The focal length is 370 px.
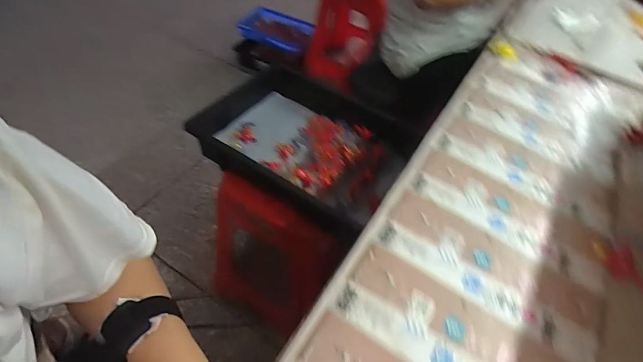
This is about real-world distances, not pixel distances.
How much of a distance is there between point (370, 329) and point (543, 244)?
0.813 ft

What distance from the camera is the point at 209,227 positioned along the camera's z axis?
4.034 ft

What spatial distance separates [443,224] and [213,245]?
90.8 centimetres

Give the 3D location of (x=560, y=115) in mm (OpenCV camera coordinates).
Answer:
(400, -109, 626)

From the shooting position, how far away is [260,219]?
0.782 metres

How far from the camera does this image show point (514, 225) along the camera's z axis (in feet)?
1.529

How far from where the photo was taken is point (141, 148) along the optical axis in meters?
1.500

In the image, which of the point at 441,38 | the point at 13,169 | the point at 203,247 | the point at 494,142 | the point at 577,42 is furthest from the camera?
the point at 203,247

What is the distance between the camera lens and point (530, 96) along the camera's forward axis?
25.45 inches

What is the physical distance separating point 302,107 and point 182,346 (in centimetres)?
73.3

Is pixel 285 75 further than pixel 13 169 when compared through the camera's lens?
Yes

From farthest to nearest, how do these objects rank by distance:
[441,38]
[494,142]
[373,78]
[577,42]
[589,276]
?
[373,78] → [441,38] → [577,42] → [494,142] → [589,276]

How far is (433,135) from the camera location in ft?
1.868

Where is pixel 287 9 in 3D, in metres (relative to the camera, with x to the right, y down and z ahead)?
(-0.227, -1.156, 2.528)

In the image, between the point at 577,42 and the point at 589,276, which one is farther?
the point at 577,42

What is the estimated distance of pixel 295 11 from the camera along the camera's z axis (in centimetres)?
254.1

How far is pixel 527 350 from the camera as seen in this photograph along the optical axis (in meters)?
0.371

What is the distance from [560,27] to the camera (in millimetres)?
794

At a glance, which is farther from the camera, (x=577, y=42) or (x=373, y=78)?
(x=373, y=78)

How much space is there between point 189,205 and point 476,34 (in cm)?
101.1

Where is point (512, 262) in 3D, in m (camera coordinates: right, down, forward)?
(0.222, 0.095, 0.435)

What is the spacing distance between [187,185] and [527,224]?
116.6 centimetres

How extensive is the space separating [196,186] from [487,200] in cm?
106.5
